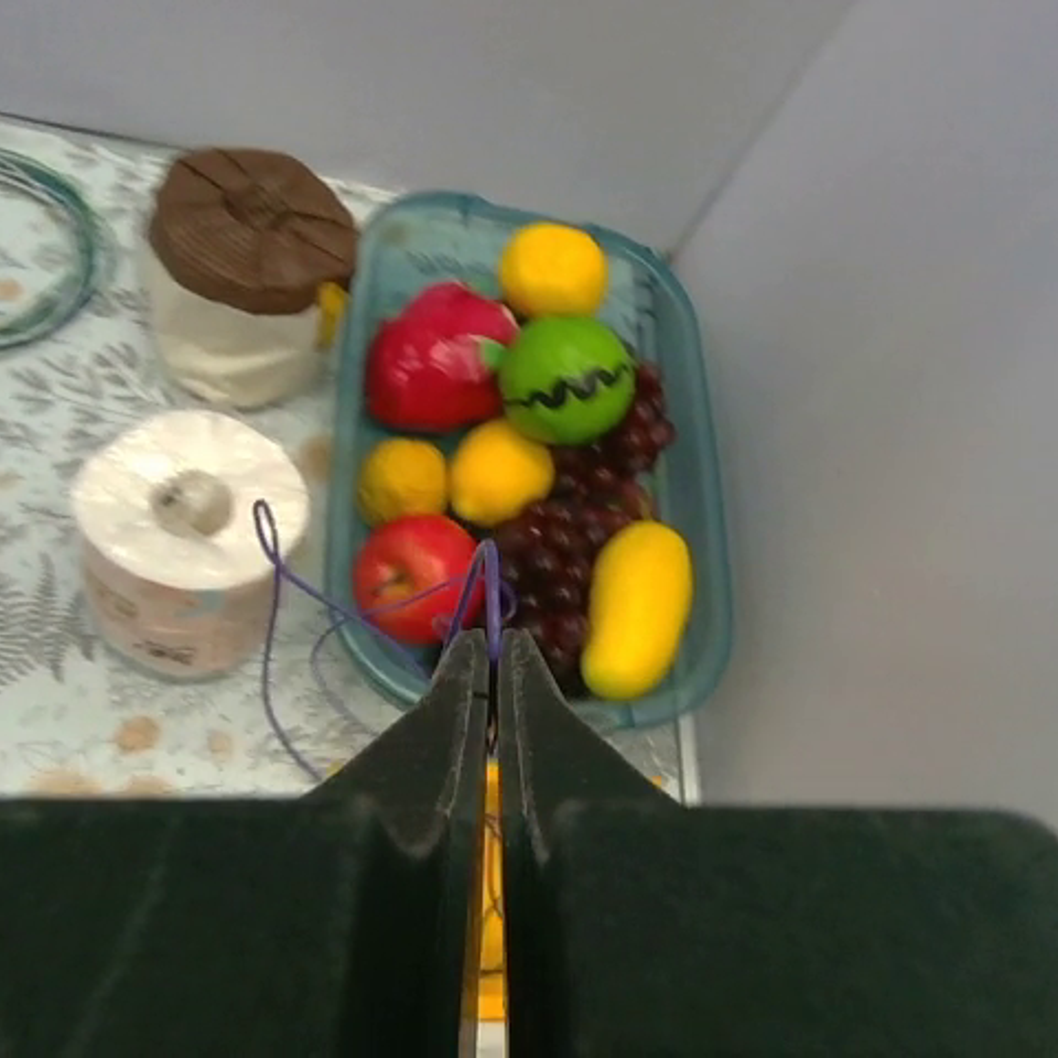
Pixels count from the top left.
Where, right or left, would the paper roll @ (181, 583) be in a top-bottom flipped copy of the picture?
left

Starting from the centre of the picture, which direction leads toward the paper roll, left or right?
left

